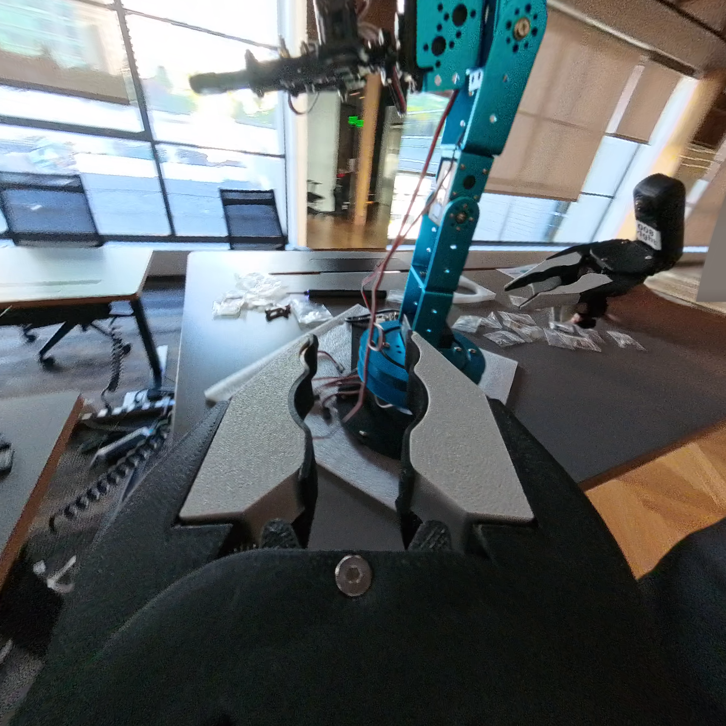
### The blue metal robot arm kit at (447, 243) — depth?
214 mm

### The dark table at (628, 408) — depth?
390 mm

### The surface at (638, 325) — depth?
634 mm

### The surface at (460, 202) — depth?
200 mm

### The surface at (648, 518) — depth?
1431 mm

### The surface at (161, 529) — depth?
60 mm

